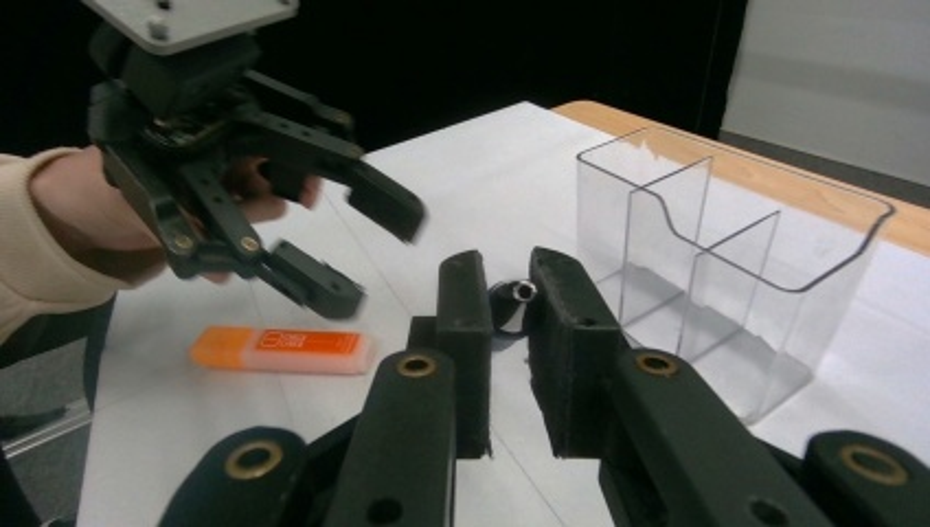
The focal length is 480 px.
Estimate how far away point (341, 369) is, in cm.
28.5
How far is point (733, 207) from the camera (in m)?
0.254
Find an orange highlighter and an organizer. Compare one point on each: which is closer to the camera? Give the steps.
Orange highlighter: at (231, 345), depth ~ 29.8 cm
Organizer: at (727, 244), depth ~ 22.0 cm
Comparison: 22.0 < 29.8
Closer: organizer
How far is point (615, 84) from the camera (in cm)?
140.2
